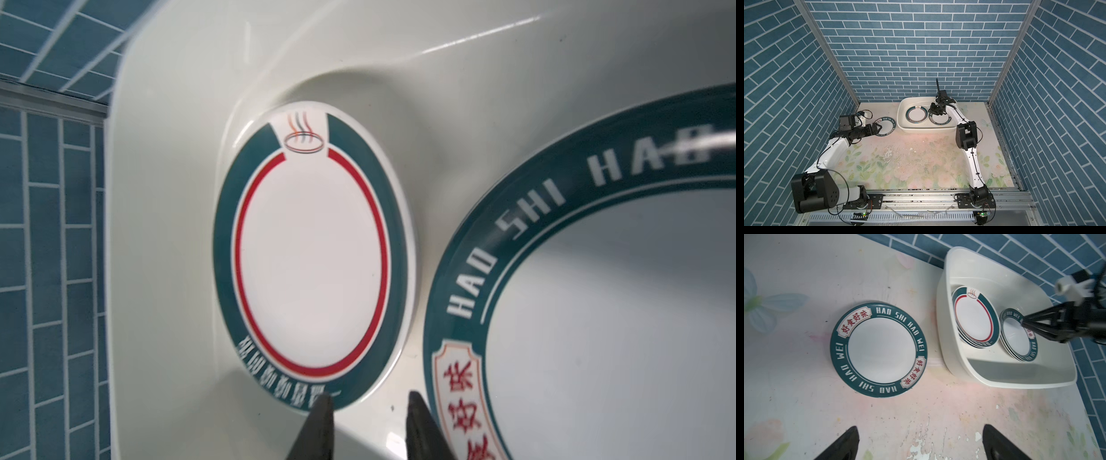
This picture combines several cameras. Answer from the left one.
**How far are the emblem plate @ (311, 261) and the lettered plate @ (624, 326) from each other? Measure in centimetres. Digits only.**
15.7

**Which is nearer to the camera, would you say: the lettered plate @ (624, 326) or the emblem plate @ (311, 261)?**
lettered plate

**what depth is the surface at (167, 439) at
Measure in centimetres. Digits only.**
24.0

